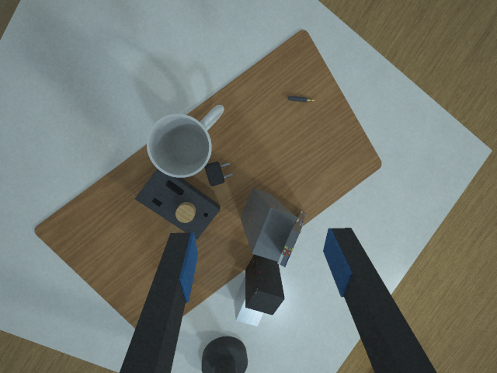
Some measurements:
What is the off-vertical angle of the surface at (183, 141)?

around 90°

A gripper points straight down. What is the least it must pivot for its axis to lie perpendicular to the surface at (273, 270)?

around 72°

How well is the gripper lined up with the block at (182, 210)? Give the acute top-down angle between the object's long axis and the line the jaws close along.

around 39°

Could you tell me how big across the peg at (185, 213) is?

around 0.028 m

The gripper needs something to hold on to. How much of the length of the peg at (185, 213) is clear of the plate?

around 0.020 m

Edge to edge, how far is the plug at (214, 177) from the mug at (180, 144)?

around 0.006 m

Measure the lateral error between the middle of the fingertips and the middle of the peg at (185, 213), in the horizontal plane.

around 0.087 m

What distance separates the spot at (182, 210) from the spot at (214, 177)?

around 0.073 m

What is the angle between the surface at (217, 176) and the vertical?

around 88°

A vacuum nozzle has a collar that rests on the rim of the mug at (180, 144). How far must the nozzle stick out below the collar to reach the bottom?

around 0.098 m

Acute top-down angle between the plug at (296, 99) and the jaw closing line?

around 5°

